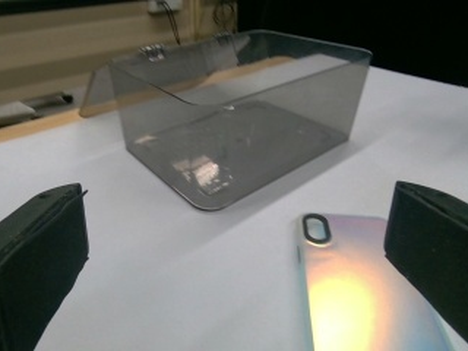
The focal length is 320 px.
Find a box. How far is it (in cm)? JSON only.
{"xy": [243, 132], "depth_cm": 24.2}
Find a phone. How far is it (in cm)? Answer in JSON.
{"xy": [360, 291], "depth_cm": 19.4}
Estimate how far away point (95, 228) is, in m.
0.26
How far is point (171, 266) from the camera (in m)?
0.22
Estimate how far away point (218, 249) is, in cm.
23.7
